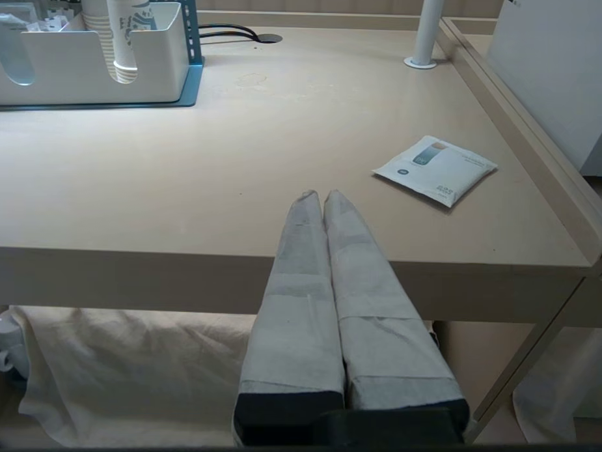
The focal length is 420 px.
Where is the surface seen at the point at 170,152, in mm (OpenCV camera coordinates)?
(-164, -92, 527)

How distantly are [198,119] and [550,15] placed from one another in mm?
476

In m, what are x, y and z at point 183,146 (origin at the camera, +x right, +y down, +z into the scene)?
(-0.150, -0.100, 0.536)

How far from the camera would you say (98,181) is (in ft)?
1.562

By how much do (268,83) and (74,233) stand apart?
0.406 m

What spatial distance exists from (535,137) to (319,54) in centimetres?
42.0

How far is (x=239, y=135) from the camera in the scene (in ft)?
1.845

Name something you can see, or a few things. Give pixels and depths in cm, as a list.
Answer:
- desk (128, 185): 47.4 cm

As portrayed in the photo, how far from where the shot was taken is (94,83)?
1.925 feet

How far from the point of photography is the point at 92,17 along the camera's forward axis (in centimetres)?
57.6

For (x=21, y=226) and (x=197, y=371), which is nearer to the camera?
(x=21, y=226)

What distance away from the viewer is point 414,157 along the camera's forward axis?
0.525 meters

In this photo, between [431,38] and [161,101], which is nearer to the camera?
[161,101]

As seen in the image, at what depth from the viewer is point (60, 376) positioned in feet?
2.406

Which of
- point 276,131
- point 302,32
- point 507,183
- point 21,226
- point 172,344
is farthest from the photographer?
point 302,32

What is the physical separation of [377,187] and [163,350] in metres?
0.474

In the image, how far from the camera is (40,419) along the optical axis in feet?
2.433

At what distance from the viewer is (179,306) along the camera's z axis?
45.3 cm
